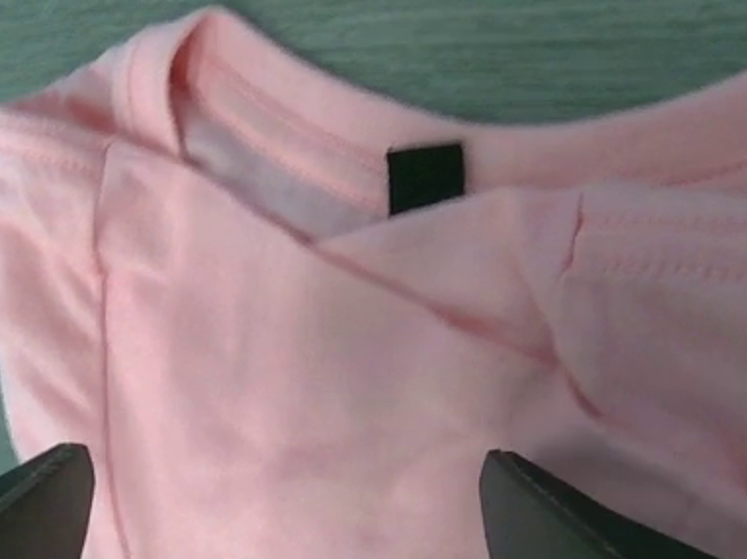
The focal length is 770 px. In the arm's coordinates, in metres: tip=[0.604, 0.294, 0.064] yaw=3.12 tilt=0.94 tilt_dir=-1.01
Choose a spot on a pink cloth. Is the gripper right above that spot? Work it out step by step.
Pink cloth: pixel (659, 303)
Spot straight below the gripper: (369, 430)
Error right in the picture ≈ 0.060 m
Error up in the picture ≈ 0.031 m
Picture right, in the arm's axes = (cos(yaw), sin(yaw)) = (cos(3.12), sin(3.12)) = (-1.000, 0.022)
Picture up, in the arm's axes = (-sin(yaw), cos(yaw)) = (-0.022, -1.000)
Move = error right * picture right + error up * picture up = 0.060 * (-1.000, 0.022) + 0.031 * (-0.022, -1.000) = (-0.061, -0.030) m
New position = tip + move = (0.604, 0.294) + (-0.061, -0.030) = (0.543, 0.264) m
Distance to move = sqrt((-0.061)^2 + (-0.030)^2) = 0.068 m
Lined up (within 0.02 m)? 0.068 >= 0.02, so no
